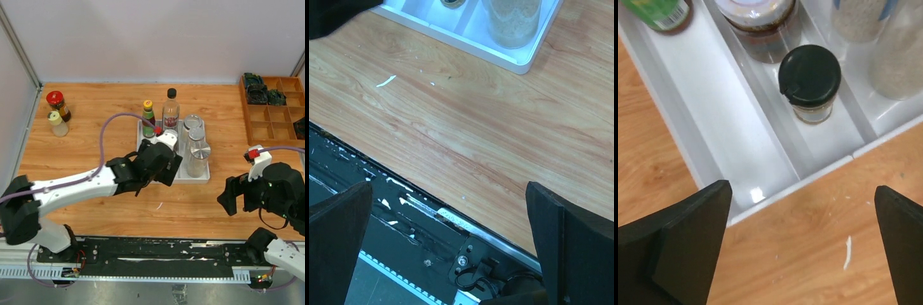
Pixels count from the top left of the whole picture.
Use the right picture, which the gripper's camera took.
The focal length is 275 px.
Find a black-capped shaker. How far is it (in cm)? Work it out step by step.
Pixel: (810, 76)
Endpoints: (778, 73), (836, 92)
Size in the image = sqrt((836 - 778)^2 + (92 - 73)^2) = 61 px
True size: about 4.0 cm
Depth = focal length * true size / size in the image = 275 * 4.0 / 61 = 18.0 cm
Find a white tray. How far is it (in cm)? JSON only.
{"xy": [719, 146], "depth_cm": 28.3}
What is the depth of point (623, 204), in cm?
29.1
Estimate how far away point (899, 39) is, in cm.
18.7
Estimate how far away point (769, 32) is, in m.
0.21
